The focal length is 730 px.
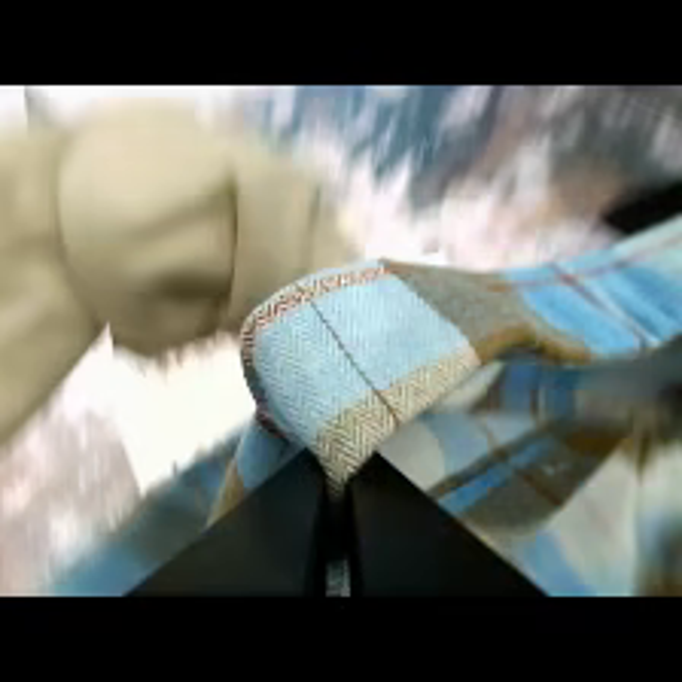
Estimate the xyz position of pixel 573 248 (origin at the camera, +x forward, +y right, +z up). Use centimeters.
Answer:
(68.0, 23.8, 9.8)

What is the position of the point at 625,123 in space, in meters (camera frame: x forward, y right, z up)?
(0.740, 0.312, 0.233)

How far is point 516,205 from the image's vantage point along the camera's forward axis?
2.309 ft

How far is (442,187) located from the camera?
698mm

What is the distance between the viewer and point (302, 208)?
520 mm

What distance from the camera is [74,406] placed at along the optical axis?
58.4cm

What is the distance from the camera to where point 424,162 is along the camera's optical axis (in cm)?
70.1

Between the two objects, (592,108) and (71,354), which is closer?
(71,354)

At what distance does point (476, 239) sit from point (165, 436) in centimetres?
33.6

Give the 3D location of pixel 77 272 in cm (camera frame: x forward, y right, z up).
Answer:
(48.5, -15.9, 5.3)

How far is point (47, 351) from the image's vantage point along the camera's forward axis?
50.0cm

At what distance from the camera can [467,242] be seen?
0.68 m

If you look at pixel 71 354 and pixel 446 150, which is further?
pixel 446 150

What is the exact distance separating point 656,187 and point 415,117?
24.3 centimetres

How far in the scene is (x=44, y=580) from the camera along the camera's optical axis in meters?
0.53

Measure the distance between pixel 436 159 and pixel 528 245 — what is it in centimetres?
11.9

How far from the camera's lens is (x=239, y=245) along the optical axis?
0.49 metres

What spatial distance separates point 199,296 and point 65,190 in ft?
0.37

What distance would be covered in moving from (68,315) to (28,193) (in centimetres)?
8.4

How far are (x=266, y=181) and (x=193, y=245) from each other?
2.63 inches
